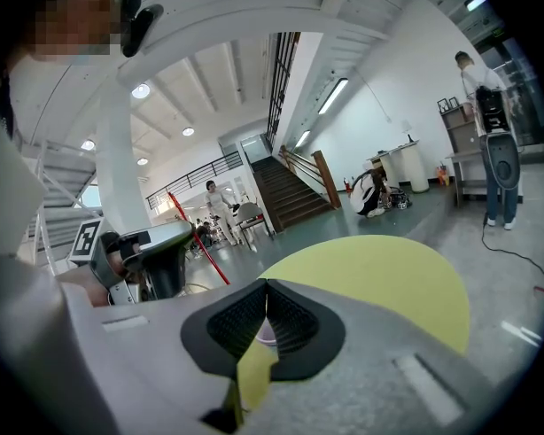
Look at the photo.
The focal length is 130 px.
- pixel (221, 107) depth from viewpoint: 5442 millimetres
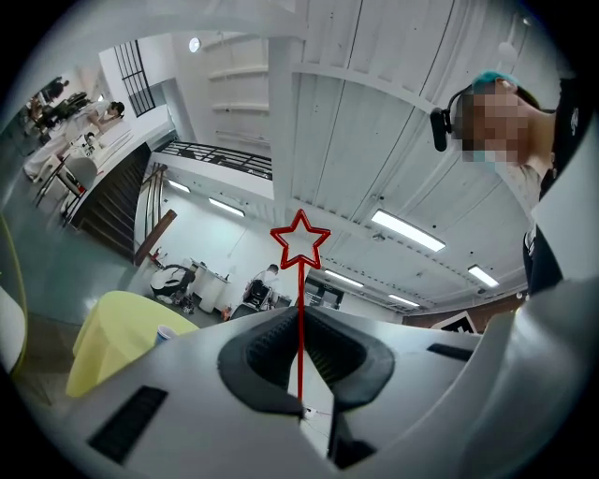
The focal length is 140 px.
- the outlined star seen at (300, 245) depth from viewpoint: 3468 millimetres
